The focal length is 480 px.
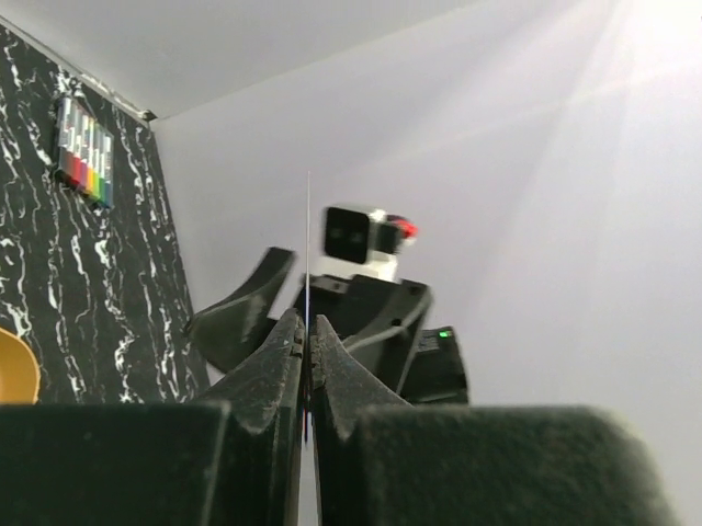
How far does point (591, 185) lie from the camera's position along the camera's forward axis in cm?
79.6

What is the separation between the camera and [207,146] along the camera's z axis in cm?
92.0

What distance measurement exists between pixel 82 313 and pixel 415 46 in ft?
2.359

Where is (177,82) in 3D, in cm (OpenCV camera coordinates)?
(-31.9, -33.1, 84.6)

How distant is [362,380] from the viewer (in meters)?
0.090

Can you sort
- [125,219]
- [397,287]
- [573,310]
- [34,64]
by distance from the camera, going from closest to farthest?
[397,287], [34,64], [125,219], [573,310]

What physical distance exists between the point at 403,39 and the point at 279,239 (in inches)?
17.13

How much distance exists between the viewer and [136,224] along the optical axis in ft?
2.422

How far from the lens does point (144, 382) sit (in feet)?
2.077

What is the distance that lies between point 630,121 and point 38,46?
2.976 ft

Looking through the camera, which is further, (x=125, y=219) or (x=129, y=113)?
(x=129, y=113)

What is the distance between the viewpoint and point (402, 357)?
0.304 metres

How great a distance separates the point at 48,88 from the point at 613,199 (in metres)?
0.862

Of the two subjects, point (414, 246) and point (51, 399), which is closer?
point (51, 399)

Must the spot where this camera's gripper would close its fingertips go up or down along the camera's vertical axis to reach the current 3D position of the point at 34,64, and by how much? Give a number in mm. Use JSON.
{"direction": "up", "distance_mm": 288}

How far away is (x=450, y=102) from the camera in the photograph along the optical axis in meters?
0.853

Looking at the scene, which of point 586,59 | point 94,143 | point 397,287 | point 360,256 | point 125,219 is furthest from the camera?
point 586,59

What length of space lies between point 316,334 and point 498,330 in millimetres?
717

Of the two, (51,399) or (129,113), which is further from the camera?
(129,113)

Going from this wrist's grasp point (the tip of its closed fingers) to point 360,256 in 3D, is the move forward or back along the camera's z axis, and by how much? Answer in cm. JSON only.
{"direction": "forward", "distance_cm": 22.0}

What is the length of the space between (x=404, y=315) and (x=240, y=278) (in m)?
0.614

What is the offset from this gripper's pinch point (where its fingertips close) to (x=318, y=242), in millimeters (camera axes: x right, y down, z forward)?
(-45, -55, 707)

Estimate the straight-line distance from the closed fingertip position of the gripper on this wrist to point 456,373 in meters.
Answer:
0.255

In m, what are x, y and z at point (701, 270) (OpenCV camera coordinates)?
(0.531, 0.011, 0.758)

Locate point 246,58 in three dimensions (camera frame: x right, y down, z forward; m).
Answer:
(-0.189, -0.369, 0.841)

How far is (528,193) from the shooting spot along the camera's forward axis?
0.808 meters

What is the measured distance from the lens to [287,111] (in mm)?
903
